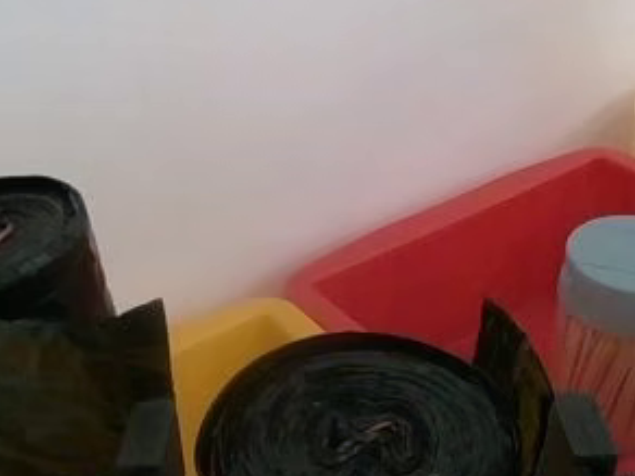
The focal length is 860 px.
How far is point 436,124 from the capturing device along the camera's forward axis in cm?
35.9

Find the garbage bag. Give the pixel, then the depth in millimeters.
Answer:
(366,461), 132 millimeters

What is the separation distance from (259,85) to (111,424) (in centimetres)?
15.3

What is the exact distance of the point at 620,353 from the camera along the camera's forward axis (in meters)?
0.298

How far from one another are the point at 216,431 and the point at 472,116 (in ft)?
0.850

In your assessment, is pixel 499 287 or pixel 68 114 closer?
pixel 68 114

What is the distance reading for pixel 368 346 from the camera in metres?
0.152

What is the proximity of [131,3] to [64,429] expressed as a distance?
0.136 meters

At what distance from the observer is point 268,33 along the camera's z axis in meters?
0.291

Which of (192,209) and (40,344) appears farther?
(192,209)

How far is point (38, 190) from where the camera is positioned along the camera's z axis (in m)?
0.192

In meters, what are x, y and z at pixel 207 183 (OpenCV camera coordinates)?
(-0.037, -0.018, 0.295)

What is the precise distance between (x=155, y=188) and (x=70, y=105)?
0.040 meters

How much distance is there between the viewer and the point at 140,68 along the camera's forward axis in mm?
265

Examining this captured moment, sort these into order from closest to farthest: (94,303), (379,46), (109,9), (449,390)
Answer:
(449,390)
(94,303)
(109,9)
(379,46)

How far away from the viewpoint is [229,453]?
0.137 meters

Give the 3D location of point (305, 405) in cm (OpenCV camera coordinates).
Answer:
(-0.2, 2.8, 14.2)

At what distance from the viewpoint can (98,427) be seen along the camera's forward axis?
0.571 feet
